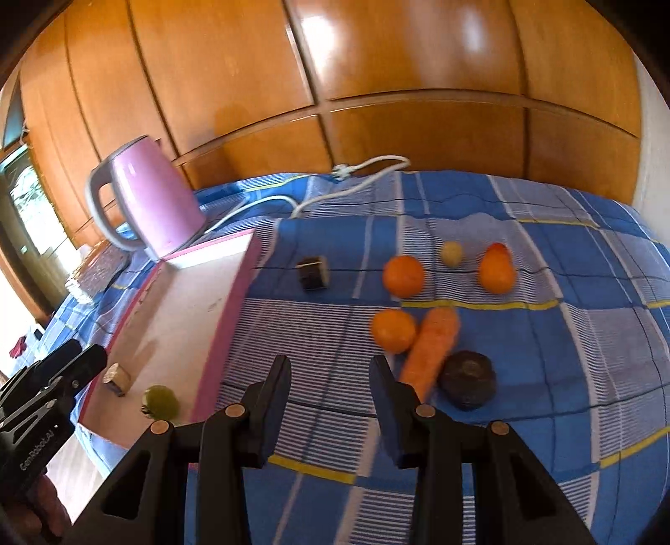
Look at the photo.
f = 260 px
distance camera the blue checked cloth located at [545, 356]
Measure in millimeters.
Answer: I'd say 147 millimeters.
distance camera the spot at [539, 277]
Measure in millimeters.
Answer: I'd say 200 millimeters.
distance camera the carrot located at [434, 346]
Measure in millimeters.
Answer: I'd say 166 millimeters.
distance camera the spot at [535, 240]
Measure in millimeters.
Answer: I'd say 238 millimeters.
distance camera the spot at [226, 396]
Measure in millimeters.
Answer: I'd say 193 millimeters.
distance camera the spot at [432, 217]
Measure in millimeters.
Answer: I'd say 314 millimeters.
